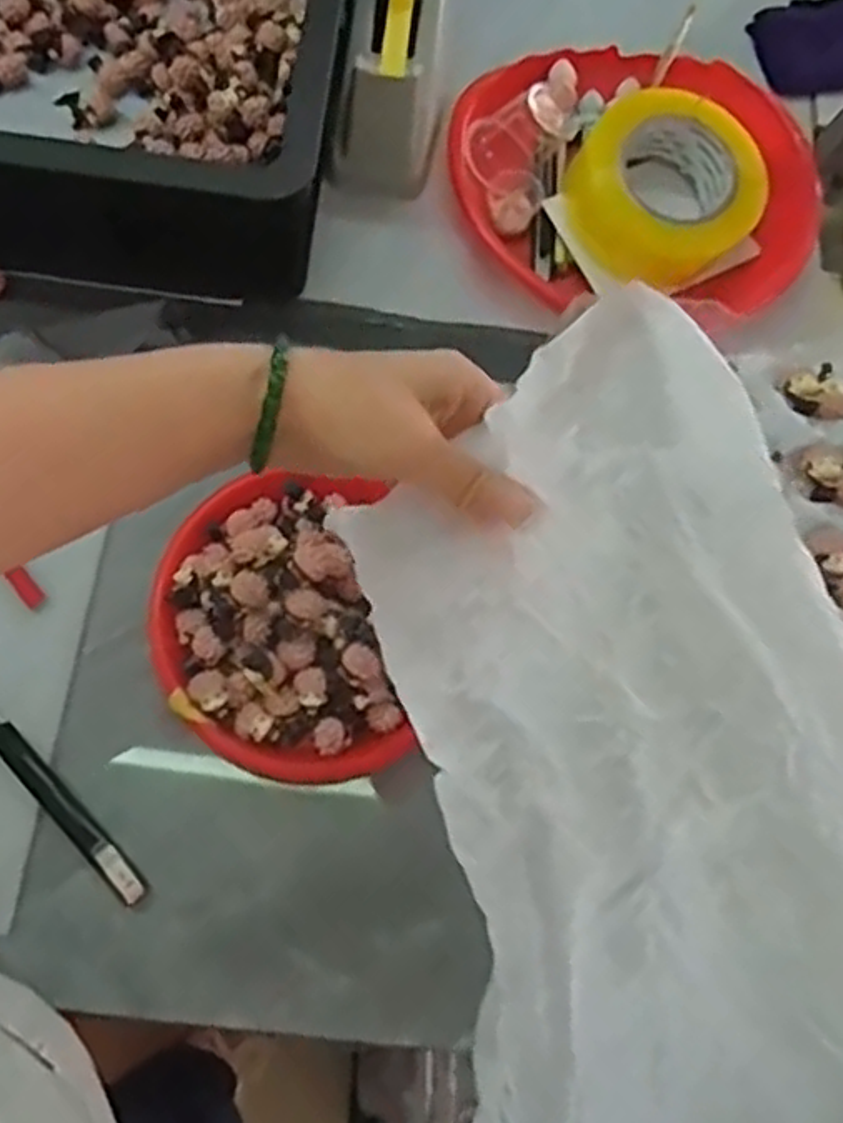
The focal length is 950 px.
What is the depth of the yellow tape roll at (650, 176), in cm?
64.5
